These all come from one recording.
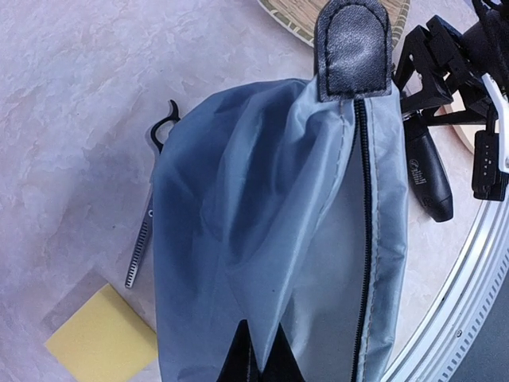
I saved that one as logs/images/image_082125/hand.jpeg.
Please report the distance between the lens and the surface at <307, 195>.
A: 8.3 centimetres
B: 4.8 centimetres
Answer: A
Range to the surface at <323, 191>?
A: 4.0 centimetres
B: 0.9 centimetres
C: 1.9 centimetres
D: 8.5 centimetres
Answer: D
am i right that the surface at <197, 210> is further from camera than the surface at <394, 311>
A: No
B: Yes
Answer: B
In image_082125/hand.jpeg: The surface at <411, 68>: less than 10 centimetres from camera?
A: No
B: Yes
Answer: A
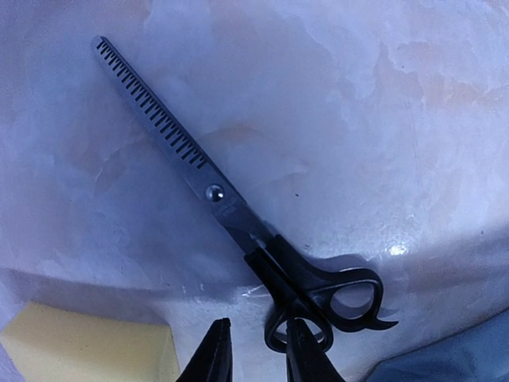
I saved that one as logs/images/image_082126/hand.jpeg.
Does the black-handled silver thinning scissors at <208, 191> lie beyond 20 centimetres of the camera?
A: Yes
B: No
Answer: B
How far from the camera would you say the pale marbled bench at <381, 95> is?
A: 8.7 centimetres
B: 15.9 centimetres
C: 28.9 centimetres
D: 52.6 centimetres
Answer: A
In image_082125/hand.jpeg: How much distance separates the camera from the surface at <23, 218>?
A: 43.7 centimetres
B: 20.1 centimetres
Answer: B
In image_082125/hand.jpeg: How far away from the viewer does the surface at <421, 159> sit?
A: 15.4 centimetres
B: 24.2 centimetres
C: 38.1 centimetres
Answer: B
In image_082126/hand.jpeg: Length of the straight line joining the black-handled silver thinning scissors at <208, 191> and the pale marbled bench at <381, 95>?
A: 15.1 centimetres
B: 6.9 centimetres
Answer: B
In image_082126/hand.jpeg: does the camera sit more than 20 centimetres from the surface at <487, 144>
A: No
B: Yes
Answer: A
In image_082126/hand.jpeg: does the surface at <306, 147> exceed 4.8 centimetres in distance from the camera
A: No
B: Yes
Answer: B
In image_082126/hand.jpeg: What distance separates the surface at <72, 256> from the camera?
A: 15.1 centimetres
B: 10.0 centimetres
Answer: B
